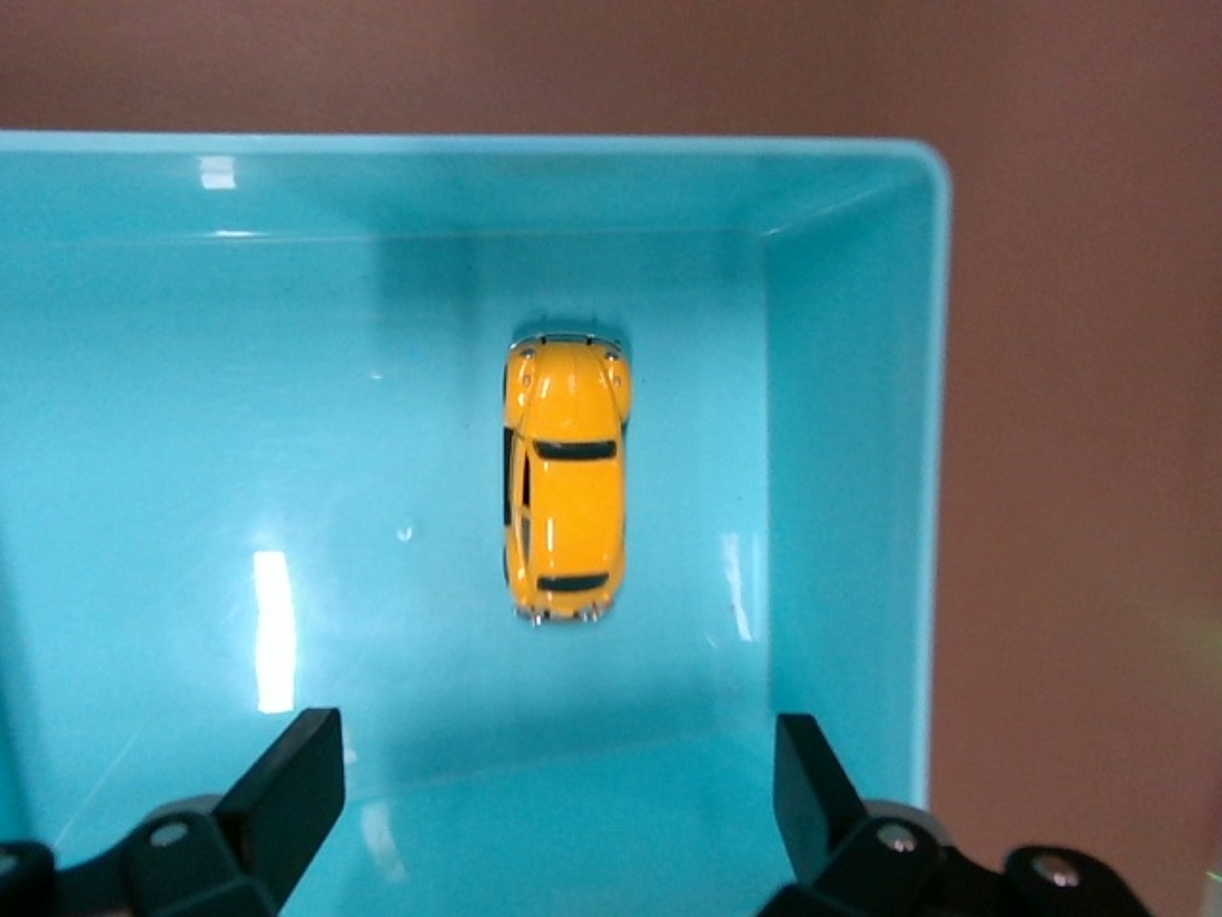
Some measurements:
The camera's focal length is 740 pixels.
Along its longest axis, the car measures 109 millimeters.
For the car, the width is 44 millimeters.
